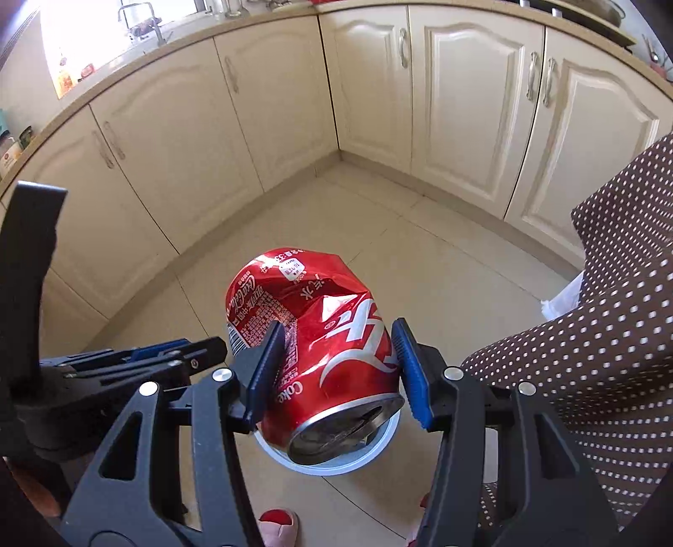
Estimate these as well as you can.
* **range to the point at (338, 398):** 7.9 cm
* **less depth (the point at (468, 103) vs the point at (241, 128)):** the point at (468, 103)
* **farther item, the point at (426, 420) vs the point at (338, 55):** the point at (338, 55)
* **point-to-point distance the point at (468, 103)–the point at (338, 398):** 80.9 cm
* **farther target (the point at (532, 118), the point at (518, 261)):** the point at (518, 261)
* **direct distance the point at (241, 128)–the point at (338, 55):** 46.9 cm
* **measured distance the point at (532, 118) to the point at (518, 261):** 48.3 cm
